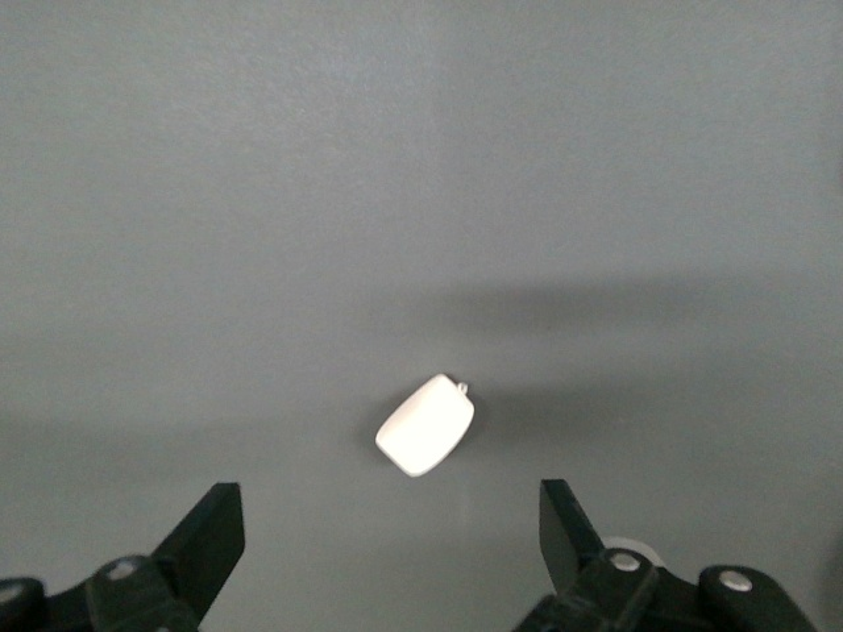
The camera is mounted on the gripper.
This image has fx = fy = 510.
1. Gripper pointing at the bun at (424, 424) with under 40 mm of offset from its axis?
Yes
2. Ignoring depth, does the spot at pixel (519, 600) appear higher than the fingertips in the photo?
No
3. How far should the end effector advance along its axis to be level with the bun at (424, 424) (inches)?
6.0
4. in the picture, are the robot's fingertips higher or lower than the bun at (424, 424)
Lower
